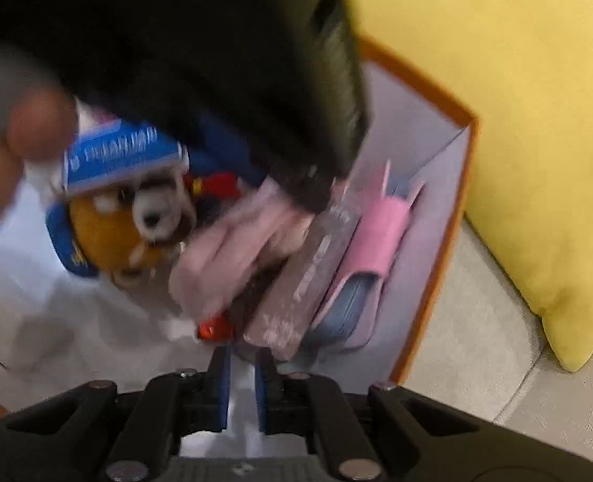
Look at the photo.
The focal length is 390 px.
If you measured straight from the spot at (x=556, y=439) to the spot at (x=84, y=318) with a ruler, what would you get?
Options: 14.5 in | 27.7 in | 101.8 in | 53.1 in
14.5 in
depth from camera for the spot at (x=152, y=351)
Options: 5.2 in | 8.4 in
8.4 in
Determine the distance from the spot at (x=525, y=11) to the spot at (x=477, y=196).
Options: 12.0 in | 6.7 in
6.7 in
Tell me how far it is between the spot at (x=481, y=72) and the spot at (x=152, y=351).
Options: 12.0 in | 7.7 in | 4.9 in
12.0 in
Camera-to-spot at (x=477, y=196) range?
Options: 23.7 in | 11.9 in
11.9 in
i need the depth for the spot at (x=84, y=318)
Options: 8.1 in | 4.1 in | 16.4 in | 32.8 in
8.1 in
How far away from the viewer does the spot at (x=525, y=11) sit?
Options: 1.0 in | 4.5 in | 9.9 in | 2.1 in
9.9 in
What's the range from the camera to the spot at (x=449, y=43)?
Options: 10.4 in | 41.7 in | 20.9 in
10.4 in
